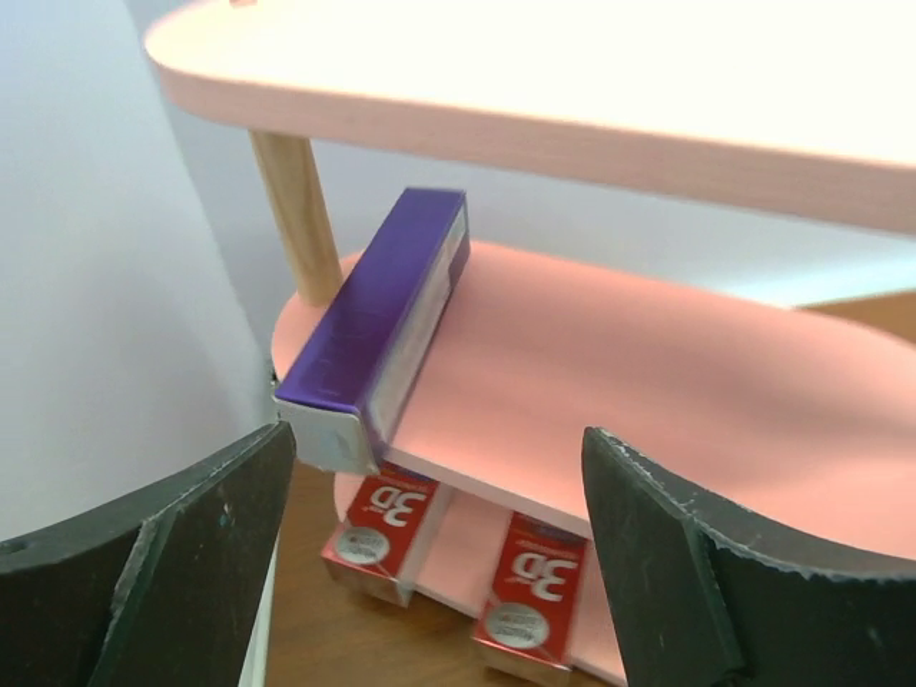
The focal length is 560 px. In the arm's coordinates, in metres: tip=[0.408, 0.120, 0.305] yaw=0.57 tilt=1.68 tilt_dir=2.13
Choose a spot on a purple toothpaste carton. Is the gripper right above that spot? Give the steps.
Purple toothpaste carton: pixel (341, 397)
Spot straight below the gripper: (464, 602)
Offset right in the picture ≈ -0.048 m
Offset up in the picture ≈ 0.066 m
Picture right, in the arm's axes = (cos(yaw), sin(yaw)) = (cos(0.57), sin(0.57)) = (0.842, 0.540)
Picture up, in the arm's axes = (-sin(yaw), cos(yaw)) = (-0.540, 0.842)
Move = offset right × picture right + offset up × picture up = -0.048 × (0.842, 0.540) + 0.066 × (-0.540, 0.842) = (-0.076, 0.030) m
New position = tip + move = (0.408, 0.120) + (-0.076, 0.030) = (0.332, 0.150) m
Length of the move = √((-0.076)² + 0.030²) = 0.082 m
Lined up (within 0.02 m)? 0.082 ≥ 0.02, so no
